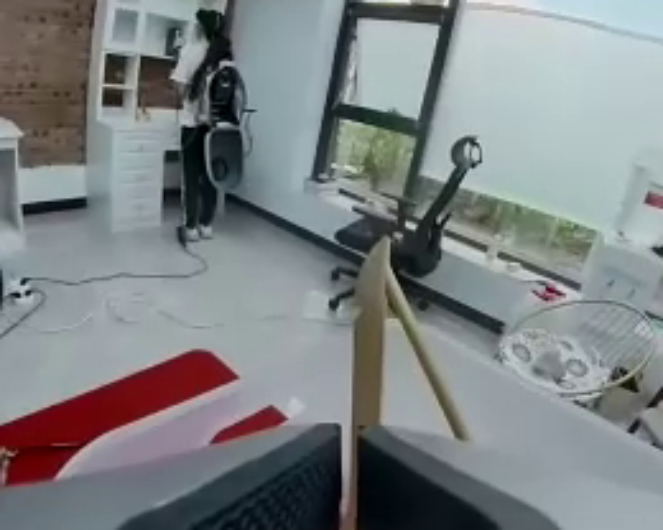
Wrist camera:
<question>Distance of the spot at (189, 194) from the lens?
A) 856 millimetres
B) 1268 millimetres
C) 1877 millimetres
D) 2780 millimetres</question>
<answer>D) 2780 millimetres</answer>
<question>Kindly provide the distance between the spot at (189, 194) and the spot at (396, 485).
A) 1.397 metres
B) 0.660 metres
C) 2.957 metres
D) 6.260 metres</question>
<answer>C) 2.957 metres</answer>
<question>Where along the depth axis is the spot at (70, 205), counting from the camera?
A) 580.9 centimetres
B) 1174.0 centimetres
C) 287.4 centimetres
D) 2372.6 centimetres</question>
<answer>C) 287.4 centimetres</answer>
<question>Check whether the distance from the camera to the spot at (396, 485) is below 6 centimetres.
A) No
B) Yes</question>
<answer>A) No</answer>
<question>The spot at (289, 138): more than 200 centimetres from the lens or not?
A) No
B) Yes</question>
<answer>B) Yes</answer>
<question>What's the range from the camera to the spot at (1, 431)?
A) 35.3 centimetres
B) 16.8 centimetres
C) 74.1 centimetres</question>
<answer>A) 35.3 centimetres</answer>
